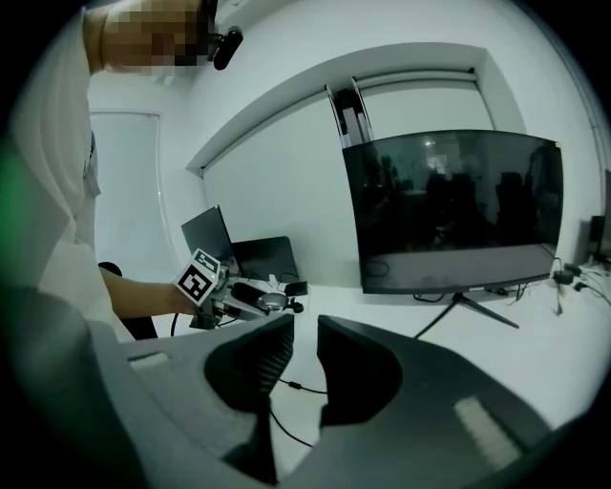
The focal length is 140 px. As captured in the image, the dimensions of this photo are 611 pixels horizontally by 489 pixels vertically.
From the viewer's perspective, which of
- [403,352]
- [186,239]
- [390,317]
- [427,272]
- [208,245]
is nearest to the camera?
[403,352]

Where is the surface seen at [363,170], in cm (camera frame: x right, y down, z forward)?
(12.2, -15.6, 27.8)

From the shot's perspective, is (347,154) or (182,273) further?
(347,154)

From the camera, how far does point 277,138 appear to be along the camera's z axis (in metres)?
0.746

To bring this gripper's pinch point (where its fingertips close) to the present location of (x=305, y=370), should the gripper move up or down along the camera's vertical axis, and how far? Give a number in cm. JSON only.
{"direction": "down", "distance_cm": 24.5}

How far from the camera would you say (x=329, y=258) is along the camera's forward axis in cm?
80.4

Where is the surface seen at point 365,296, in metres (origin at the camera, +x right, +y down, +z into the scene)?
(0.222, 0.201, 0.502)

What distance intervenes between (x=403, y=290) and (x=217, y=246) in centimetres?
81.6

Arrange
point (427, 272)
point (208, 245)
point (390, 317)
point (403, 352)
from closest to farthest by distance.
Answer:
point (403, 352) < point (427, 272) < point (390, 317) < point (208, 245)

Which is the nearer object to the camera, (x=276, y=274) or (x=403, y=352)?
(x=403, y=352)

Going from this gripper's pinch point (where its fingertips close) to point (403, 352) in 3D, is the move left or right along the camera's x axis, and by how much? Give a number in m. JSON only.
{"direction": "right", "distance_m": 0.051}

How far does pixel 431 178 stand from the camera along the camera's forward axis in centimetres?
21.9

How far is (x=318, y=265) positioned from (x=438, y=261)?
640 mm

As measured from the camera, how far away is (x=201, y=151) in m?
0.888

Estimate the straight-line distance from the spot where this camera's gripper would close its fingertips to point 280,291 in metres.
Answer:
0.610

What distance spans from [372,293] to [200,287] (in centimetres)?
40.3

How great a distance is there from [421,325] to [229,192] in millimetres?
1329

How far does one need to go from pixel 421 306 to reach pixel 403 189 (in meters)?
0.374

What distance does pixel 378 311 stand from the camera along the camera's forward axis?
410 mm

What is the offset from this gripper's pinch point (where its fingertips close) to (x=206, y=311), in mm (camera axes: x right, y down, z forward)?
(-187, 81, 127)

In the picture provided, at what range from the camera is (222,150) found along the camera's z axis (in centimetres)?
95.9

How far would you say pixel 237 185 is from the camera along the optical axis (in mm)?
970

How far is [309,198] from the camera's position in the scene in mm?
761

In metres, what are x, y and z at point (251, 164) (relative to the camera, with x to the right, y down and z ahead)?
(-0.369, -0.530, 0.870)

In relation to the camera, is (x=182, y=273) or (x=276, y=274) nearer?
(x=182, y=273)

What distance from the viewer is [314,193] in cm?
74.3

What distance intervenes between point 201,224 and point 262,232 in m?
0.390
